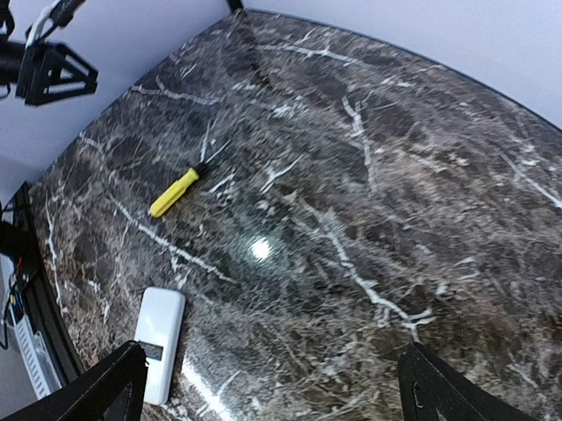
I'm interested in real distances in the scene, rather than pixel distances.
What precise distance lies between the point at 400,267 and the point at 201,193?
26.4 centimetres

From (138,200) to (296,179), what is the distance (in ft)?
0.781

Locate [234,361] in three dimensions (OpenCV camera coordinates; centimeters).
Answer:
(-3.9, 15.5, 28.2)

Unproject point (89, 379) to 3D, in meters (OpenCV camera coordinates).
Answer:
(-0.051, 0.047, 0.064)

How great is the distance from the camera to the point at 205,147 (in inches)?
17.12

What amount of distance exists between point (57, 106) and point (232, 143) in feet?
1.560

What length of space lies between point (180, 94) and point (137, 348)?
528 mm

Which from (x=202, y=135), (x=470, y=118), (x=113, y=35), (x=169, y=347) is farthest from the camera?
(x=113, y=35)

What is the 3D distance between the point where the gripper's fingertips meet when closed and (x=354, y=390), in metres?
0.203

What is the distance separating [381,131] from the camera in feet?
1.215

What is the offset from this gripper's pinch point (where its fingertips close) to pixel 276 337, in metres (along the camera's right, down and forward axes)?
(0.003, 0.075, 0.191)

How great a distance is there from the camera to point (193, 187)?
403 millimetres

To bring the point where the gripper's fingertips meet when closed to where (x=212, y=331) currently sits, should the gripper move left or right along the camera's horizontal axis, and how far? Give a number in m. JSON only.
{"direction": "left", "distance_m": 0.064}

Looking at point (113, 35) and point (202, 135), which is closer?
point (202, 135)

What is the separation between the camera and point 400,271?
28.4 centimetres

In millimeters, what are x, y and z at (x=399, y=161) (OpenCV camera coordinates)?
(155, -60, 342)

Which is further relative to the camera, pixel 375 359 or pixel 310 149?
pixel 310 149

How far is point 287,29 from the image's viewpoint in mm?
550

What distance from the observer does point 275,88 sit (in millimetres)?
460

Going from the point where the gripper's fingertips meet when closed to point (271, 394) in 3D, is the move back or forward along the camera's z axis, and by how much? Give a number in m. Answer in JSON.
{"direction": "forward", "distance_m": 0.164}

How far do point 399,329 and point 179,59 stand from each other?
66.3 cm

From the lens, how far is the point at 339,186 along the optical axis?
1.139 feet

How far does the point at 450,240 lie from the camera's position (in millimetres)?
283

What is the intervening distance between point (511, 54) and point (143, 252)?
0.608 metres

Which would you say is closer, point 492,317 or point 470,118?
point 492,317

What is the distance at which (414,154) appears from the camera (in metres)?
0.342

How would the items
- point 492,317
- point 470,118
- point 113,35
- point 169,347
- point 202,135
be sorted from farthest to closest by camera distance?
point 113,35, point 202,135, point 470,118, point 169,347, point 492,317
